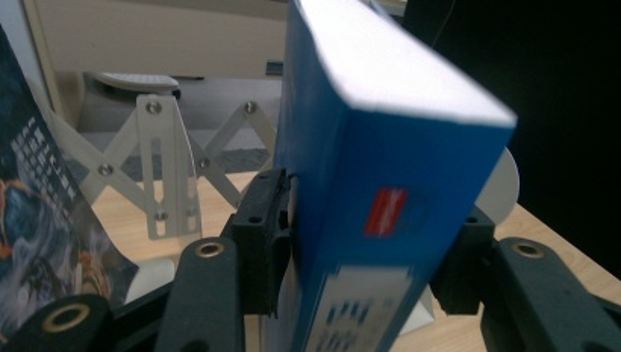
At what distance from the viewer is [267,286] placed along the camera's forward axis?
75 millimetres

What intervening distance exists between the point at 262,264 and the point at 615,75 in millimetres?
1272

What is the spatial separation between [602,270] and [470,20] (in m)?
1.140

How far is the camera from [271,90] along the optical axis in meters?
2.287

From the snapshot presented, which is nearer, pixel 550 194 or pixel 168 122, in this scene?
pixel 168 122

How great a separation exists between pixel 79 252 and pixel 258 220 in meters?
0.192

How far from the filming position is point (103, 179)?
238mm

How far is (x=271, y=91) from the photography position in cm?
227.2

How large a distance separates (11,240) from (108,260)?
0.347 ft

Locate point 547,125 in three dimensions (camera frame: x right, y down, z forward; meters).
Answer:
(0.813, -0.174, 1.114)

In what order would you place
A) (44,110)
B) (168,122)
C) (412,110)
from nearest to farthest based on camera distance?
1. (412,110)
2. (44,110)
3. (168,122)

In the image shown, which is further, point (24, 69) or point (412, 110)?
point (24, 69)

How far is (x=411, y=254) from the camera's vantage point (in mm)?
70

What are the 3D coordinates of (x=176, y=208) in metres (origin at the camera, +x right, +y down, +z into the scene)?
(-0.110, 0.027, 0.271)

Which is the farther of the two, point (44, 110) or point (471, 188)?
point (44, 110)

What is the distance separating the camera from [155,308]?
0.217ft

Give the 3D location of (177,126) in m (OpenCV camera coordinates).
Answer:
(-0.093, -0.034, 0.230)

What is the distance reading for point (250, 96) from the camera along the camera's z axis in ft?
7.041

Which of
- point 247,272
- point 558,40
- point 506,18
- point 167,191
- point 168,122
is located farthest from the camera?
point 506,18

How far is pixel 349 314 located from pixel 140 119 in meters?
0.204

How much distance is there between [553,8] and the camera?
3.518 ft

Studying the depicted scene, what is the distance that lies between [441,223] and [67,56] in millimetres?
1492

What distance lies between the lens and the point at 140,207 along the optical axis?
26.2cm
